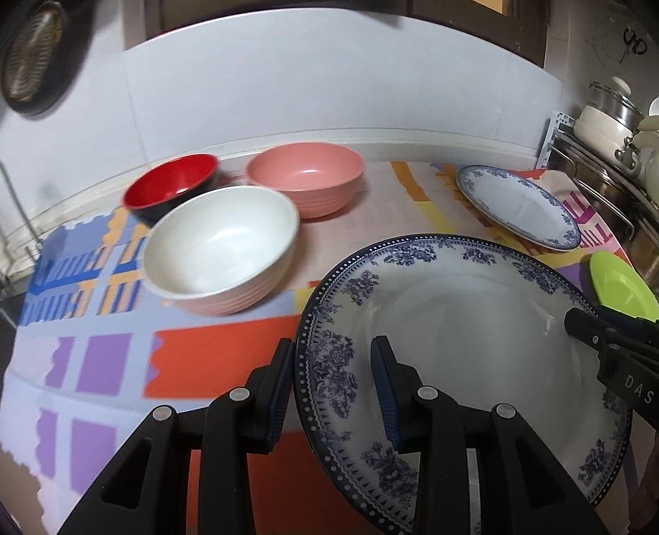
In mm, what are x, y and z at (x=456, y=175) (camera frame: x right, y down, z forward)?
(186, -136, 342)

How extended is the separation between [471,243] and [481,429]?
164 millimetres

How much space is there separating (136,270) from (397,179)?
341mm

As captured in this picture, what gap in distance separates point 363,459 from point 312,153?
0.314m

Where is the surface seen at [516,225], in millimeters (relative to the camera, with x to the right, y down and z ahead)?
(234, -55, 272)

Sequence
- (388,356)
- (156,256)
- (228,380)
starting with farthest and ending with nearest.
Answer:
(156,256) → (228,380) → (388,356)

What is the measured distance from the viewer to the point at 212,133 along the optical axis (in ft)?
1.000

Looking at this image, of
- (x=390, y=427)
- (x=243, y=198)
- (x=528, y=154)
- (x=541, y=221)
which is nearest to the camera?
(x=390, y=427)

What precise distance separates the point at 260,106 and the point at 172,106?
0.123 meters

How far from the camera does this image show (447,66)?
0.922 ft

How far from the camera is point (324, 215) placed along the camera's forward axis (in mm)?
268

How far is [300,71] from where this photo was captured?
27.1 cm

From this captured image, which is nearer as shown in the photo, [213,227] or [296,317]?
[296,317]

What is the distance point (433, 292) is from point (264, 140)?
29.7 centimetres

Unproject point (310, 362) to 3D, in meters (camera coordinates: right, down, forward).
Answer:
(-0.008, 0.041, 0.111)

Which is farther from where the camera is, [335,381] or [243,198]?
[243,198]

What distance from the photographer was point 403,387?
0.266 feet

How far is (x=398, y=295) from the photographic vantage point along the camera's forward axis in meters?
0.162

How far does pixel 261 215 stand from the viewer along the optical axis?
0.740 feet

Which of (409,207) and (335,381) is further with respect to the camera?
(409,207)

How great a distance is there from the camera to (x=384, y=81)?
296mm

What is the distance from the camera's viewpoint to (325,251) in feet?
0.804

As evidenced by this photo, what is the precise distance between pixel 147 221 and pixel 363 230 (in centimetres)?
22.4
